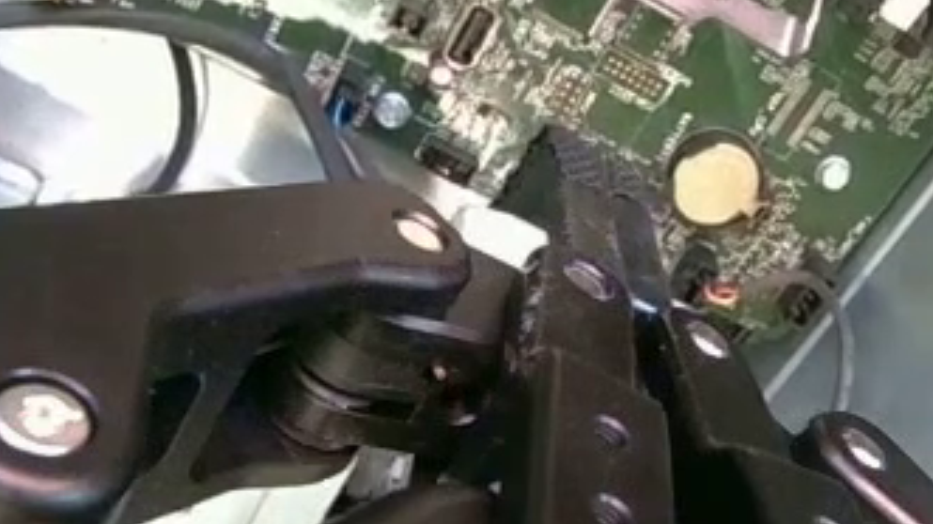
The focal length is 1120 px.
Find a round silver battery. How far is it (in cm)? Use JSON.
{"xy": [723, 178], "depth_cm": 25.0}
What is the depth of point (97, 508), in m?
0.068
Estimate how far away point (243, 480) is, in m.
0.103
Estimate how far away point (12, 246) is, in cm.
8.1
